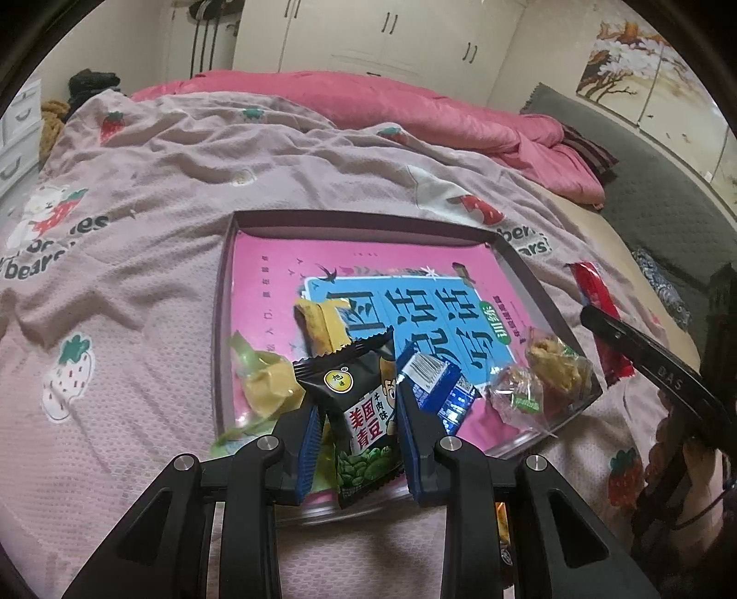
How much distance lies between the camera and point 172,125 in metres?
0.30

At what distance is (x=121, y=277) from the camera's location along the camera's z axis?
0.525ft

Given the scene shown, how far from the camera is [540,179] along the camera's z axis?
0.79 m

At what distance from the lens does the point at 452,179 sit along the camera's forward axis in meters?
0.42

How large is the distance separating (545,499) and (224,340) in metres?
0.17

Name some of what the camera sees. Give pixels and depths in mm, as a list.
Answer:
- black green-pea packet [364,415]: 103 mm
- shallow tray [369,220]: 264 mm
- yellow wrapper [323,330]: 173 mm
- pink strawberry-print blanket [138,277]: 168 mm
- blue packet [438,385]: 162 mm

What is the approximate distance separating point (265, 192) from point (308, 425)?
274 mm

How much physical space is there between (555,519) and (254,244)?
25.6 centimetres

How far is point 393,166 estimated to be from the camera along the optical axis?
0.35m

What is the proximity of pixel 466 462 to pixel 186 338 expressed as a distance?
175mm

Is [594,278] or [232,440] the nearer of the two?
[232,440]

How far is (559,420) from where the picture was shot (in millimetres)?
174

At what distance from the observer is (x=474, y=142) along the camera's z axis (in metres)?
0.68

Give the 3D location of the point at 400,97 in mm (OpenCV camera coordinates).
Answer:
(100, -575, 584)

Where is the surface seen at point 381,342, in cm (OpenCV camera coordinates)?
(0.8, 1.2, 12.2)

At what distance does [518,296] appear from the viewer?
28.6 centimetres

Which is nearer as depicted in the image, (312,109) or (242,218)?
(242,218)

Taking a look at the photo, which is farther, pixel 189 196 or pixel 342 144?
pixel 342 144
